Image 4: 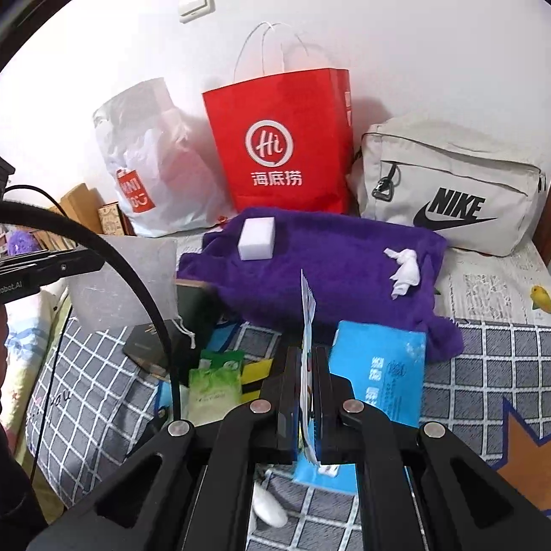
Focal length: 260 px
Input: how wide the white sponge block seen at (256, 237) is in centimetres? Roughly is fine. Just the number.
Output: 6
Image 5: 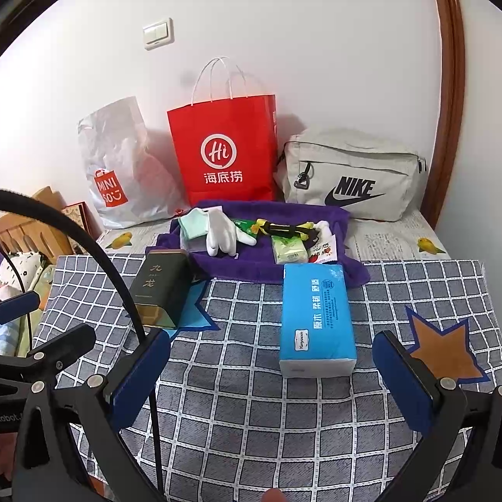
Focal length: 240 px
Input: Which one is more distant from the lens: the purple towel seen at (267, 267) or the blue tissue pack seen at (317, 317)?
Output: purple towel
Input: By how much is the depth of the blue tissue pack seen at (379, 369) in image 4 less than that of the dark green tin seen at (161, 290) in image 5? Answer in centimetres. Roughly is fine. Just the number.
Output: 11
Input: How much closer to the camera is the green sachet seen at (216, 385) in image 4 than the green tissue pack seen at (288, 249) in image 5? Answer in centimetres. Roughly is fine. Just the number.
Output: 19
